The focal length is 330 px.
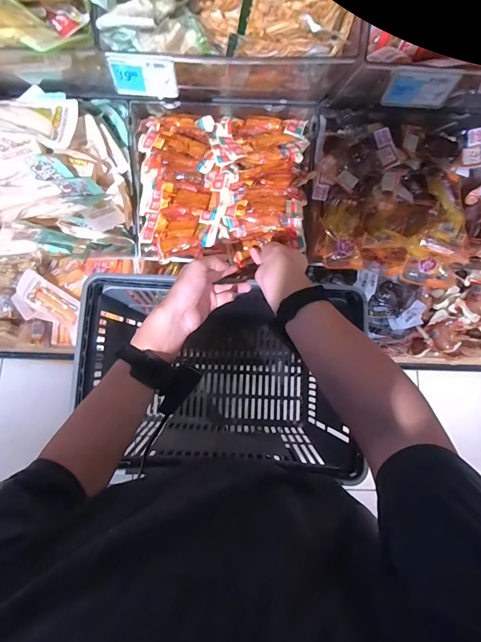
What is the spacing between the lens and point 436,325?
812 millimetres

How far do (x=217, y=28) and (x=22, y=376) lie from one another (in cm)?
146.9

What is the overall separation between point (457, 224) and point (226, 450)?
560mm

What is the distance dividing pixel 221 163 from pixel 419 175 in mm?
359

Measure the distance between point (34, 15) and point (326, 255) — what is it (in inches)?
18.65

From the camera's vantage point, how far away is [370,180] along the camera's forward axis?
1.829 feet

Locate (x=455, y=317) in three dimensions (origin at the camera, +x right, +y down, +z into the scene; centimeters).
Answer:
(52.1, -0.8, 80.6)

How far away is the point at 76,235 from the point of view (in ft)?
1.836

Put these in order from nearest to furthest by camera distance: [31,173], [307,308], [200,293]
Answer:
1. [307,308]
2. [200,293]
3. [31,173]

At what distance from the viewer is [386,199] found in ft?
1.838

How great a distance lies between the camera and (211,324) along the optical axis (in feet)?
2.658

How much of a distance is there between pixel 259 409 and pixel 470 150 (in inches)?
25.32

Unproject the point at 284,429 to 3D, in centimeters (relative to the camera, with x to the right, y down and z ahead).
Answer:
(10.0, 24.4, 74.9)

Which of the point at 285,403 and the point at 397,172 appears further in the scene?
the point at 285,403

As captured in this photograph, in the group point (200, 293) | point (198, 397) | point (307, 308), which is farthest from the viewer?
point (198, 397)

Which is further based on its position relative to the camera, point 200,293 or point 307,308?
point 200,293

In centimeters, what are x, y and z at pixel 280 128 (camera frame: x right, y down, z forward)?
(6.5, -31.5, 54.3)

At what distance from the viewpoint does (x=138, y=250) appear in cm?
60.1

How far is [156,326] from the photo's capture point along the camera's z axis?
42.4cm

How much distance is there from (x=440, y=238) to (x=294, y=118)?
0.323 meters

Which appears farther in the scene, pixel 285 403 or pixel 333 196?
pixel 285 403

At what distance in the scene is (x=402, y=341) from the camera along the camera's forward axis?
79.7cm

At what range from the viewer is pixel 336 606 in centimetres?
22.3
